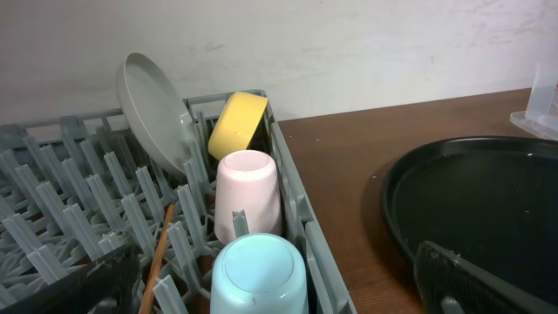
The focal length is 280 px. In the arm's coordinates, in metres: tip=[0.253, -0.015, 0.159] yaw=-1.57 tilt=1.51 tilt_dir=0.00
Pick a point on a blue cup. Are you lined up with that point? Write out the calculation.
Blue cup: at (260, 275)
Going straight down, the gripper lands: below the image
Gap right in the image ≈ -0.016 m
Gap up in the image ≈ 0.044 m
Image right, in the arm's axes = (cos(yaw), sin(yaw)) = (cos(-1.57), sin(-1.57)) = (0.001, -1.000)
Image up, in the arm's axes = (-sin(yaw), cos(yaw)) = (1.000, 0.001)
Move = gap right * image right + gap up * image up = -0.016 * (0.001, -1.000) + 0.044 * (1.000, 0.001) = (0.044, 0.016) m
Goal = tip + move = (0.253, -0.015) + (0.044, 0.016) = (0.297, 0.001) m
Length of the move = sqrt(0.044^2 + 0.016^2) = 0.047 m
Lined up (within 0.02 m)? 0.047 >= 0.02, so no
